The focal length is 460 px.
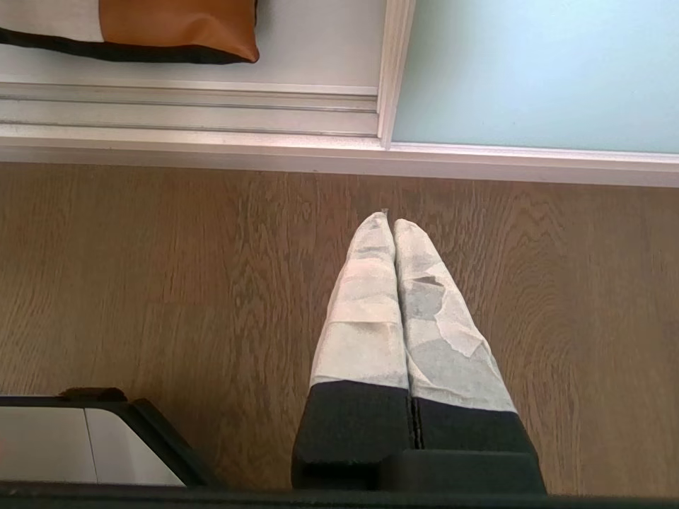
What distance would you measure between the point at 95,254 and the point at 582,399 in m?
0.791

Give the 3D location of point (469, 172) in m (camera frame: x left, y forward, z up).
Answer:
(-0.213, 0.742, 0.133)

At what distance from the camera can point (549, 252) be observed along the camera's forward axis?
729mm

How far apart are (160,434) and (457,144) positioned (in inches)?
21.34

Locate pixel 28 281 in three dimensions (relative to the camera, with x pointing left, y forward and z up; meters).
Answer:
(0.492, 0.728, -0.043)

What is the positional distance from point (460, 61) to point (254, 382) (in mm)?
517

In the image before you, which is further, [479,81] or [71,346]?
[71,346]

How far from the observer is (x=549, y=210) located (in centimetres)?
74.5

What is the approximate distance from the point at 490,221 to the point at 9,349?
0.779m

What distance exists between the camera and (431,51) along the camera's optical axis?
19.04 inches

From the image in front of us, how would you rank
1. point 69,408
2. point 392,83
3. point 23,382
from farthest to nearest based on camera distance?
point 23,382, point 392,83, point 69,408

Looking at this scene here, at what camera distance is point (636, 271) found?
722 mm

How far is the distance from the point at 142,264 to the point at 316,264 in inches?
10.94

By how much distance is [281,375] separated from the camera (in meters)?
0.690

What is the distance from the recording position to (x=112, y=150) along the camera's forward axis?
73.4cm

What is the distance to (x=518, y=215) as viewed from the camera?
0.743m

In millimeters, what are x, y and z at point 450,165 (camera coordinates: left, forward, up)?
(-177, 725, 142)

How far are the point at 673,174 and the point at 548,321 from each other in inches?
12.46

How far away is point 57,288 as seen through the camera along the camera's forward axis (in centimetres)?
72.5

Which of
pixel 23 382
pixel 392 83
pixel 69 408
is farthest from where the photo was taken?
pixel 23 382

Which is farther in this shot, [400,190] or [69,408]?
[400,190]

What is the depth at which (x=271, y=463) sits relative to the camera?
659mm

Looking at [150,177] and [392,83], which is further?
[150,177]
